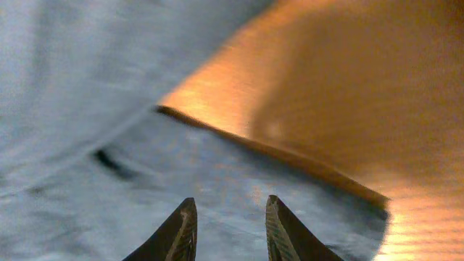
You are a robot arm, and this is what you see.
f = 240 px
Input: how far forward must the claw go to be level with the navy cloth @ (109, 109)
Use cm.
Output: About 9.2 cm
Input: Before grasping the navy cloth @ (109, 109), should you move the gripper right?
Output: No
